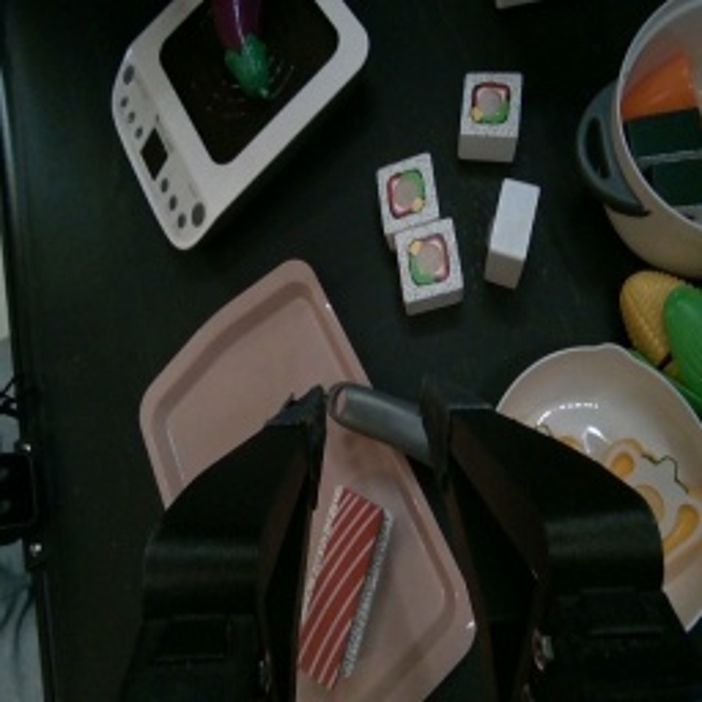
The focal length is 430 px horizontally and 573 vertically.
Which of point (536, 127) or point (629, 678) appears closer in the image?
point (629, 678)

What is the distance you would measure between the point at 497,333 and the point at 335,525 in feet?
0.446

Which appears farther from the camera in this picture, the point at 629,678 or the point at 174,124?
the point at 174,124

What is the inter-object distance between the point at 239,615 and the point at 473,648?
0.715ft

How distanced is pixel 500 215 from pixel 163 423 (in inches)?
9.90

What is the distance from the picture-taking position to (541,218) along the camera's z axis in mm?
286

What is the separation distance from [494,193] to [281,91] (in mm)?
161

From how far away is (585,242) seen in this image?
277 millimetres

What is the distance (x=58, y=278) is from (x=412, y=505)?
0.322 m

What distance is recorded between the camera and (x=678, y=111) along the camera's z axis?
24.2 cm

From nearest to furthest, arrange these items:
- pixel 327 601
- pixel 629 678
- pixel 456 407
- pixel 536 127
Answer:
pixel 629 678 → pixel 456 407 → pixel 327 601 → pixel 536 127

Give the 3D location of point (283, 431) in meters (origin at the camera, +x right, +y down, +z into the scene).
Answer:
(-0.018, 0.016, 0.110)

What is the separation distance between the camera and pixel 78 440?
32.6 centimetres

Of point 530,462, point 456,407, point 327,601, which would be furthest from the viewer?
point 327,601

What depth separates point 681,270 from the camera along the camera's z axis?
0.802 feet

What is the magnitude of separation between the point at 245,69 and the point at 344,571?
251 millimetres

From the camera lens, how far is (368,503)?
24.8 centimetres

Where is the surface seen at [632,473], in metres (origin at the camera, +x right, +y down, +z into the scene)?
(0.150, 0.050, 0.229)

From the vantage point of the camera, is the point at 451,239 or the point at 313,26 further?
the point at 313,26

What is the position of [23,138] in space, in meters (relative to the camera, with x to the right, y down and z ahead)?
(-0.310, -0.148, 0.400)

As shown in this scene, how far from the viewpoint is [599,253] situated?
27.4 centimetres

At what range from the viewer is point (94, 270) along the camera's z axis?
0.354 metres

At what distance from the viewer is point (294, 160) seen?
33.4cm
